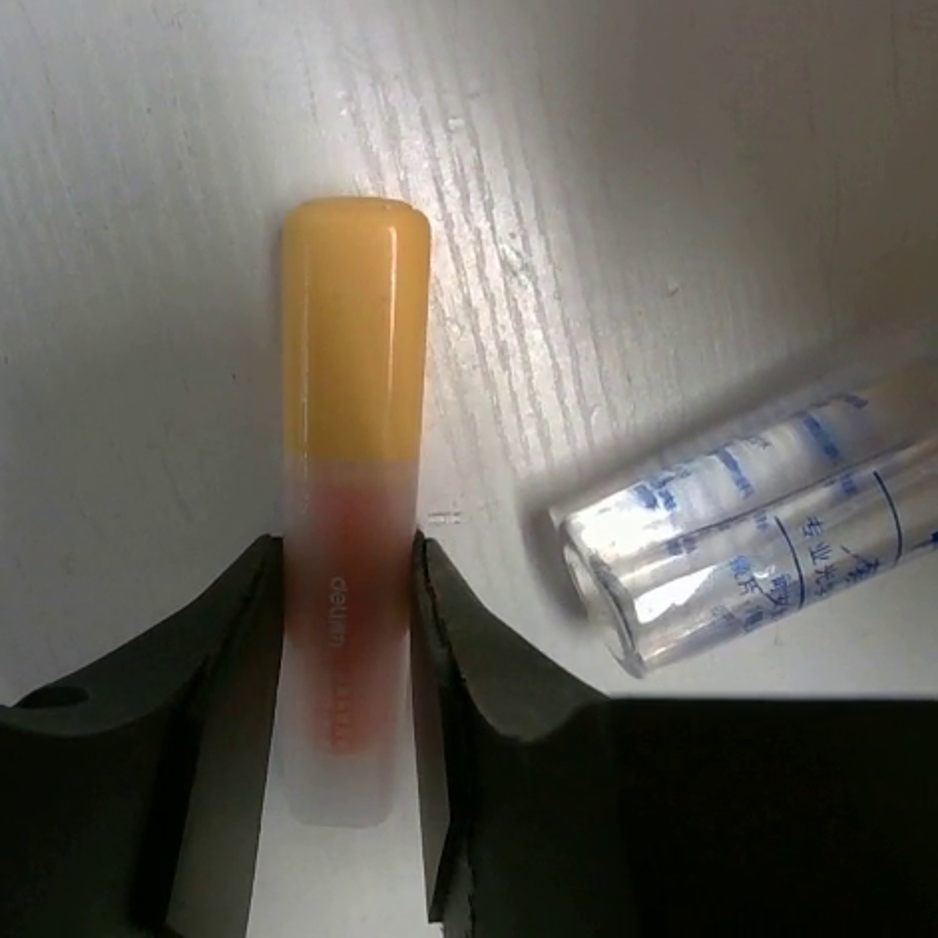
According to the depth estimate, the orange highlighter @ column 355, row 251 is 5.0 in from the camera.
